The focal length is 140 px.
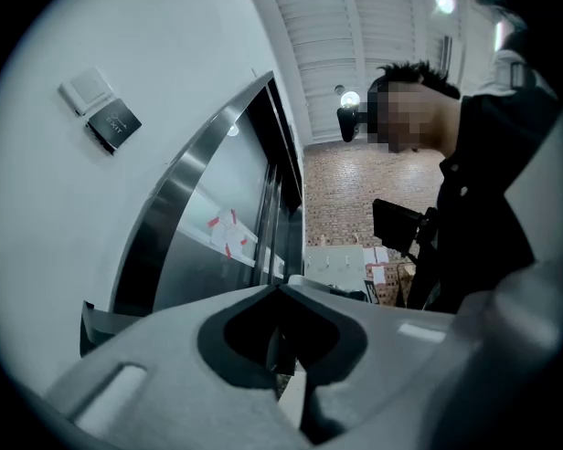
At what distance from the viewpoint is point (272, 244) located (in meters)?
1.344

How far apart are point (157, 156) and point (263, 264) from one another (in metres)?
0.994

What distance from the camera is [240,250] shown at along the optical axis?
908mm

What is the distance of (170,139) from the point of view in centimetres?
26.5

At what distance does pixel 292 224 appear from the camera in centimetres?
232.5

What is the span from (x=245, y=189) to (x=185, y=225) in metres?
0.606

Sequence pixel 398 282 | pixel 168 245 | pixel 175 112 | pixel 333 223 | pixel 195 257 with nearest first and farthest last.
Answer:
1. pixel 168 245
2. pixel 175 112
3. pixel 195 257
4. pixel 398 282
5. pixel 333 223

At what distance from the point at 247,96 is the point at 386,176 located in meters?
3.703

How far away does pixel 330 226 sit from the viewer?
2.664 meters

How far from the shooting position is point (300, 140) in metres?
4.276

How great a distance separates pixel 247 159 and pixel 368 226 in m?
2.474

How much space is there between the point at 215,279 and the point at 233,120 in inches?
29.83

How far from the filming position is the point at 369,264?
208.3cm

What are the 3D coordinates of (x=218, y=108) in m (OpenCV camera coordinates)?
(-0.261, -0.487, 0.435)

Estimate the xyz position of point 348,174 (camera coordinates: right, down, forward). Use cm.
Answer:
(174.9, -130.0, 324.5)

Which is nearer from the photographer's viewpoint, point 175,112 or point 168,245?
point 168,245

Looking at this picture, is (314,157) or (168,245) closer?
(168,245)

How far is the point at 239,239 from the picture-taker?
904 mm

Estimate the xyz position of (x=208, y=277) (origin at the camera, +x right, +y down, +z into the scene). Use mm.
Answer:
(-353, 261, 605)

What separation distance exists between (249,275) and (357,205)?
8.753 feet

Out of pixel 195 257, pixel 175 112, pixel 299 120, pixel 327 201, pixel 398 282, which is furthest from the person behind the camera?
pixel 299 120

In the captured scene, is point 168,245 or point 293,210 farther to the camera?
point 293,210

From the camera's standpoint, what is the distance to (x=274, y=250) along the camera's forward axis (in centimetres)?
132.8
